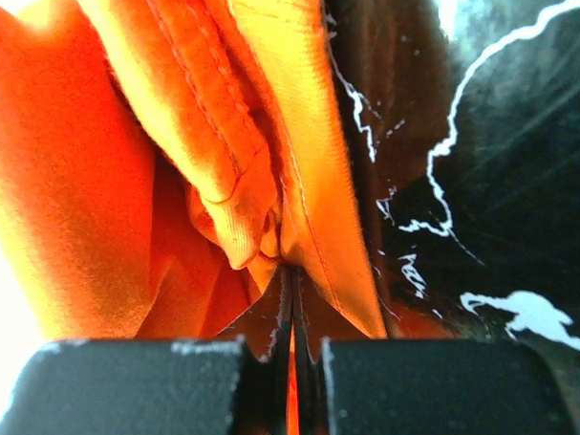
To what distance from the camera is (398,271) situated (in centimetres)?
8.4

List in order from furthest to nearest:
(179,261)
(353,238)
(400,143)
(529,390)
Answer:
(179,261) > (353,238) > (400,143) > (529,390)

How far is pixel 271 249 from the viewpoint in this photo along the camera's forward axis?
118mm

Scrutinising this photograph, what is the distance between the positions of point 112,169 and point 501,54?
0.239 ft

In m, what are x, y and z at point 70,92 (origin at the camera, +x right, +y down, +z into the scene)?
(-0.041, -0.023, 0.070)

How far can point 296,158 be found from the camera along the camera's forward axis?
0.259 feet

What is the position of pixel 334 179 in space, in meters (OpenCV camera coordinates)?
(0.009, -0.008, 0.075)

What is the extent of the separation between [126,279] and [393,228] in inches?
2.42

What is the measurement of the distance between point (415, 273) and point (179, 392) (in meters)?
0.06

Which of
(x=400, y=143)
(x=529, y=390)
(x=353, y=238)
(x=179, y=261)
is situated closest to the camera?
(x=529, y=390)

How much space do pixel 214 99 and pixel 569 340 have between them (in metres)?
0.07

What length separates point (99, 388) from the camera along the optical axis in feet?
0.10

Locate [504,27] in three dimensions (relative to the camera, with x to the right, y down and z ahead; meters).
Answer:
(0.022, -0.019, 0.037)

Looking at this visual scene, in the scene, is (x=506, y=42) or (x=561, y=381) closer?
(x=506, y=42)

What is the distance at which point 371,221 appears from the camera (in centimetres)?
8.1

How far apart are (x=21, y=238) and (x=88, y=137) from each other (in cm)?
2.2

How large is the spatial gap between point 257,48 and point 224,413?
5.6 centimetres

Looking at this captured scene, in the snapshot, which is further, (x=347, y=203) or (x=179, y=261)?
(x=179, y=261)

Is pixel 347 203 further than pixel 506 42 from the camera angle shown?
Yes

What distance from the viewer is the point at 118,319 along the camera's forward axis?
3.55 inches

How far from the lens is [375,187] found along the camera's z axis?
0.07 meters

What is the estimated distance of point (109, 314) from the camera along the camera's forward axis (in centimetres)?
8.7

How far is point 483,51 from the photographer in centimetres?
4.0
